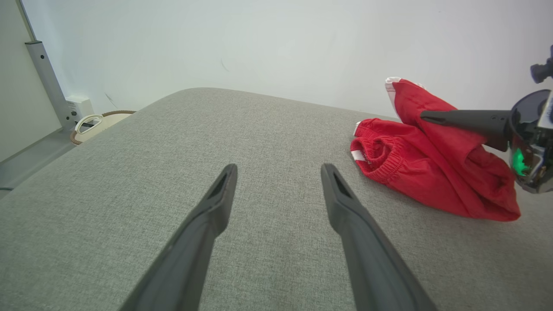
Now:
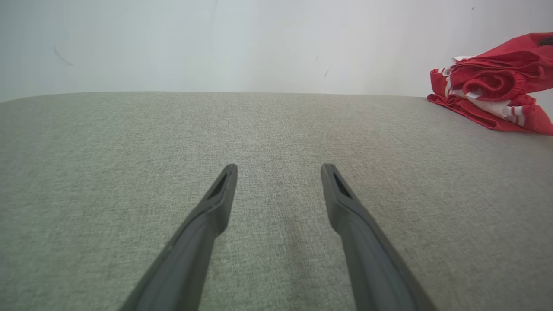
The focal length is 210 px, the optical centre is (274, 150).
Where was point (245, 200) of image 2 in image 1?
[347, 161]
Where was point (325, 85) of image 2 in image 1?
hidden
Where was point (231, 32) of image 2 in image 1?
[338, 62]
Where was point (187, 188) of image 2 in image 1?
[317, 149]
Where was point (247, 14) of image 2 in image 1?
[353, 51]
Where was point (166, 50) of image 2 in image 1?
[289, 69]
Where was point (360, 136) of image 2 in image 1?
hidden
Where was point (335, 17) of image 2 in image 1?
[426, 59]
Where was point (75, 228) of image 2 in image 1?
[270, 152]
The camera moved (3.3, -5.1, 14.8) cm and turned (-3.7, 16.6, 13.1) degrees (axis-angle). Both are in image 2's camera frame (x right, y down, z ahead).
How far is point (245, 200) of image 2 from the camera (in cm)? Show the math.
Match in image 1: (347, 161)
Lens distortion: small
Corrected for the turn = (347, 161) rotated by (3.7, -16.6, -13.1) degrees = (283, 138)
Parallax in y = 138 - 200 = -62 px
Pixels from centre = 138 - 150 = -12 px
Depth = (focal length * move down - pixels from centre * move ahead) / parallax = (210 * (-5.1) - (-12) * 14.8) / (-62) = (-1071 - (-177.6)) / (-62) = -893.4 / (-62) = 14.4 cm
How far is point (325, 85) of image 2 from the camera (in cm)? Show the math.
Match in image 1: hidden, so can't triangulate
Estimated depth ~ 53.6 cm
